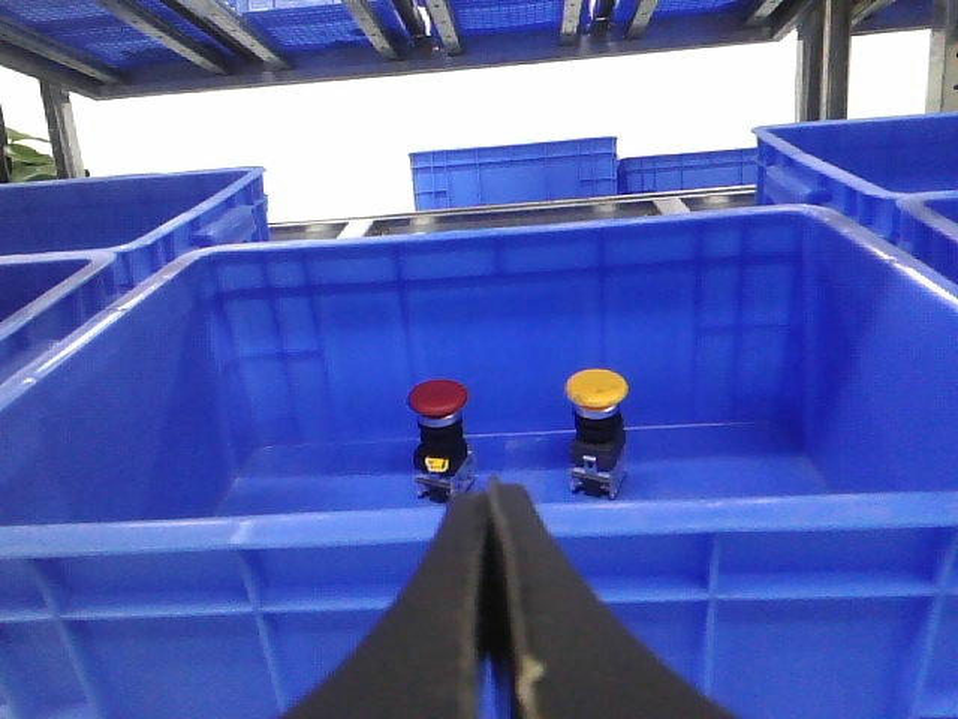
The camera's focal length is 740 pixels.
### Suppose this photo were printed on window glass so it reads correctly from indoors. Seen from indoors, is the yellow button at pixel 598,390 to the right or left of the red button at pixel 437,396?
Right

### To switch this shot from landscape to portrait, suppose you rotate it a quarter turn to the right, clockwise. Would the yellow button at pixel 598,390 then sit above or below the red button at pixel 437,396?
Below

### Splitting the photo down the middle, which half would be wrong to throw away if the part of the bright blue box at pixel 674,517 is needed, left or right?
Right

### Sliding the bright blue box at pixel 674,517 straight sideways out of the frame, which way is the longer trip, right or left?
Left

